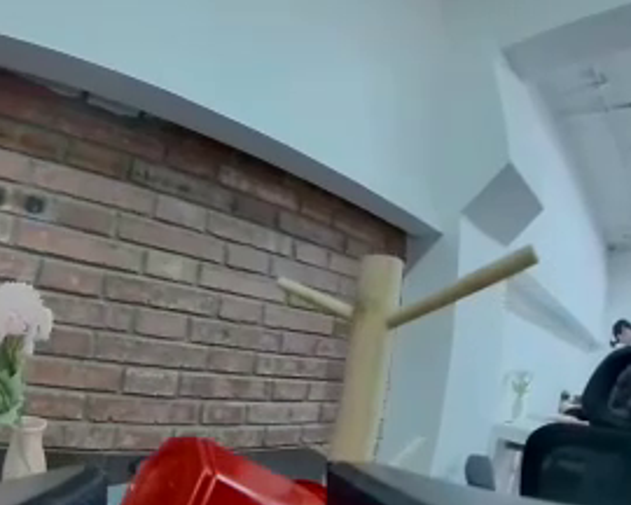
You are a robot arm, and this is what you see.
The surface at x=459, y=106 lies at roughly 117.4 cm from the camera.
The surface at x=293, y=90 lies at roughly 75.3 cm from the camera.
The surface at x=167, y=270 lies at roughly 65.2 cm from the camera.
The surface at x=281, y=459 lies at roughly 72.1 cm from the camera.
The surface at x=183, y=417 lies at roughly 63.9 cm from the camera.
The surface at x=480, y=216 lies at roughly 116.5 cm from the camera.
